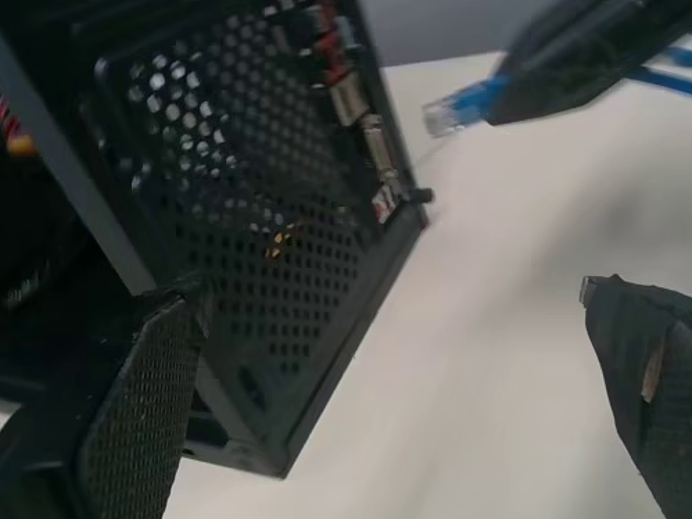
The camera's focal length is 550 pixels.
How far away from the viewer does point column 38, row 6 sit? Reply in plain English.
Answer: About 5.5 inches from the camera.
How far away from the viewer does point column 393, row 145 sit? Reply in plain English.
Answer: About 12.4 inches from the camera.
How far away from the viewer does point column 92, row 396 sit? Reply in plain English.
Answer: About 2.6 inches from the camera.
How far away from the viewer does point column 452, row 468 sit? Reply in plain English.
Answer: About 7.7 inches from the camera.
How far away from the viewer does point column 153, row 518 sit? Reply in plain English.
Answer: About 3.0 inches from the camera.
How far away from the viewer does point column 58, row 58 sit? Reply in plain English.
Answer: About 5.7 inches from the camera.
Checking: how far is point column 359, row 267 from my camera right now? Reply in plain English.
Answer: 11.0 inches.
